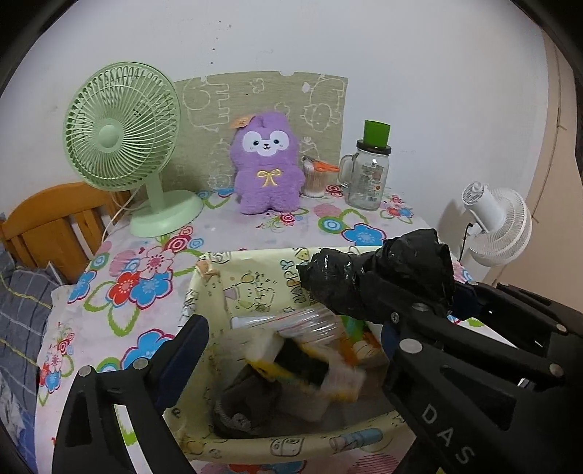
What's the camera depth reading for the spot at column 265, row 118?
a: 41.2 centimeters
b: 21.6 centimeters
c: 149.8 centimeters
d: 78.5 centimeters
Answer: a
What's the camera depth reading for the spot at column 196, row 221?
a: 21.9 centimeters
b: 40.8 centimeters
Answer: b
What's the camera depth reading for the spot at column 154, row 124?
a: 55.3 centimeters
b: 35.8 centimeters
c: 23.1 centimeters
d: 15.0 centimeters
Answer: c
What's the camera depth reading for the spot at column 316, row 76?
a: 20.6 centimeters
b: 11.1 centimeters
c: 38.2 centimeters
d: 6.0 centimeters
Answer: c
